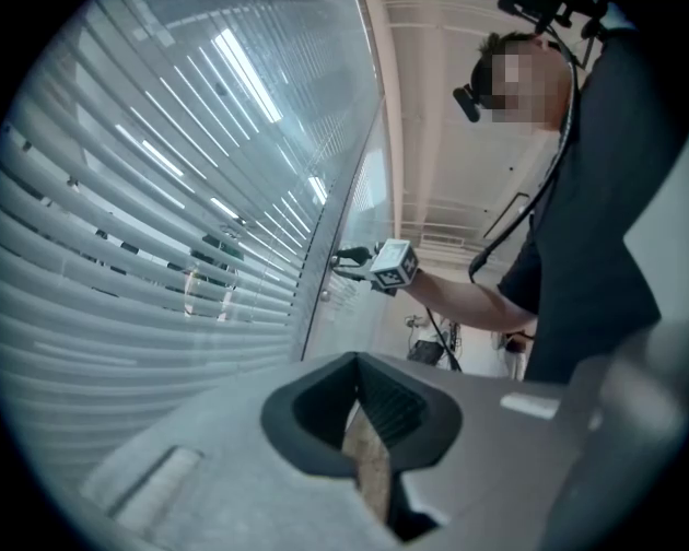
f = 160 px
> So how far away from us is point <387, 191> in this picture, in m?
About 1.393 m
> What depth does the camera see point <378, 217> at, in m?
About 1.115 m
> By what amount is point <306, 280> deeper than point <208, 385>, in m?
About 0.203 m
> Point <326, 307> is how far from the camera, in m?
About 0.459 m
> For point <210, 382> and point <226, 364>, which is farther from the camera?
Point <226, 364>
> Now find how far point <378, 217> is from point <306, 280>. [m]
About 0.922 m
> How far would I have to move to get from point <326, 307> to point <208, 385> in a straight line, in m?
About 0.330 m
